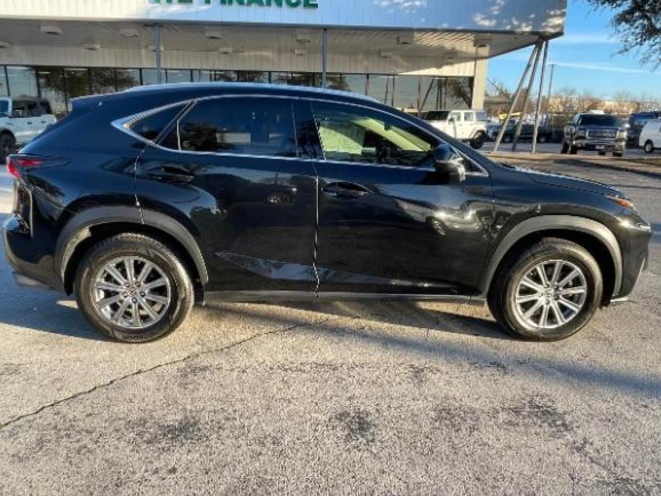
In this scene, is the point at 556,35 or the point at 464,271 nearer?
the point at 464,271

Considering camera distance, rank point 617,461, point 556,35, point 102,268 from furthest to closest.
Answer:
point 556,35, point 102,268, point 617,461

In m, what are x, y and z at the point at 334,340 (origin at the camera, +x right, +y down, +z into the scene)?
(0.03, 0.69, 3.67)

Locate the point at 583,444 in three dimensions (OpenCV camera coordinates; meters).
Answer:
(1.32, 1.02, 2.60)

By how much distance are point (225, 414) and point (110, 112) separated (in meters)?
2.24

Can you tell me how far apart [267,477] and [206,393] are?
817 mm

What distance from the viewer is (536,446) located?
2574 millimetres

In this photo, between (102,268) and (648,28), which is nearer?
(102,268)

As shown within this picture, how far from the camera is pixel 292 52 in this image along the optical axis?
2296 cm

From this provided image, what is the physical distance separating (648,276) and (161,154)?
5.13m

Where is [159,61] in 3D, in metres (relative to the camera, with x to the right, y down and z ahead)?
(-5.48, -5.98, 15.50)

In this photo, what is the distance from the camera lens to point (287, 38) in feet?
62.0

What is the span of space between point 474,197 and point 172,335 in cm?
242

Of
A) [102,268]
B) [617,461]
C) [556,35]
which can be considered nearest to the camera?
[617,461]

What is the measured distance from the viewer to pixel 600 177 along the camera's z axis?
14.2m

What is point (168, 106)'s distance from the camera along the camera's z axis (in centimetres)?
342

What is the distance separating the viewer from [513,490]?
2.26 m

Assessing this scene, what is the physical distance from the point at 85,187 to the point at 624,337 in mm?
4136

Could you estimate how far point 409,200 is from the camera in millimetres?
3404

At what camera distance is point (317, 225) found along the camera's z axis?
3.41 metres

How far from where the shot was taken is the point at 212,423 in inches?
105

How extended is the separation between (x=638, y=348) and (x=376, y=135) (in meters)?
2.49

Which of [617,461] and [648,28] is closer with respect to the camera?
[617,461]
